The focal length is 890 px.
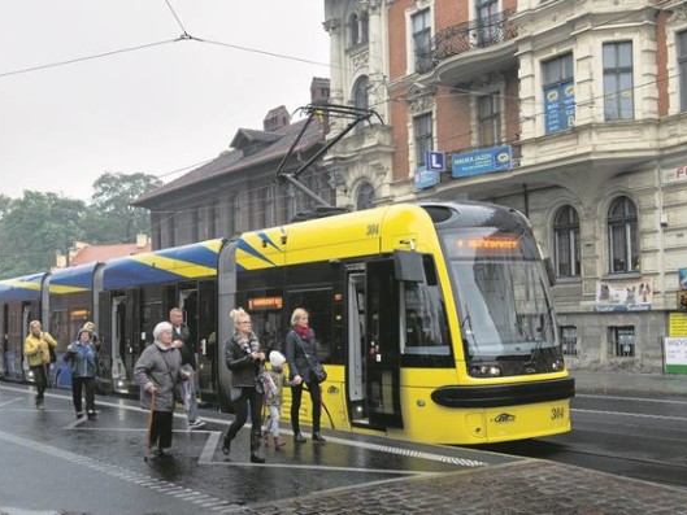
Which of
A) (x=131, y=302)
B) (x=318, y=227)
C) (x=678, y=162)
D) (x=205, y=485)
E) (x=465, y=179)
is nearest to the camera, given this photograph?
(x=205, y=485)

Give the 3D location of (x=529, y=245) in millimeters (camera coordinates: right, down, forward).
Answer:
(2453, -154, 11859)

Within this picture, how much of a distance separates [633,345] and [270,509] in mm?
20347

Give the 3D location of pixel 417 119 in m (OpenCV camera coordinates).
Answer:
(2.79, -5.19, 33.74)

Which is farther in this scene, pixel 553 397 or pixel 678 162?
pixel 678 162

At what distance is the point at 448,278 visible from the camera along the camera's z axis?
432 inches

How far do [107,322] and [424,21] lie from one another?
18381 millimetres

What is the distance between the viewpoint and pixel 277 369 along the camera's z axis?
1080 cm

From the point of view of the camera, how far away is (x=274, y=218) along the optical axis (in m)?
43.0

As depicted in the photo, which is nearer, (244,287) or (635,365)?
(244,287)

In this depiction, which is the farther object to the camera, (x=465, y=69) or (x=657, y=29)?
(x=465, y=69)

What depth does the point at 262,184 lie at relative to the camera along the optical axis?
143ft

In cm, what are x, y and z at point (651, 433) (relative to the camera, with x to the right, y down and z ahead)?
(451, 259, 1319)

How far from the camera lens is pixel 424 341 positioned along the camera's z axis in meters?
11.0

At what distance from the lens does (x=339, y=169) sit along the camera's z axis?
1467 inches

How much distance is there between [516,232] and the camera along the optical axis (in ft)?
38.8

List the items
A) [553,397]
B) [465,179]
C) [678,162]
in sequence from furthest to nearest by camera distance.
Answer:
[465,179] > [678,162] > [553,397]

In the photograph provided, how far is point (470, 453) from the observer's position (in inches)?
386

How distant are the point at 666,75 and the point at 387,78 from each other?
1266 cm

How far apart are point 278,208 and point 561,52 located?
19.1m

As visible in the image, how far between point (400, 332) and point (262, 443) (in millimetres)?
2180

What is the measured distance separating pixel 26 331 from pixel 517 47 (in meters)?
17.2

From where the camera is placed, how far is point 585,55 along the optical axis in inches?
1010
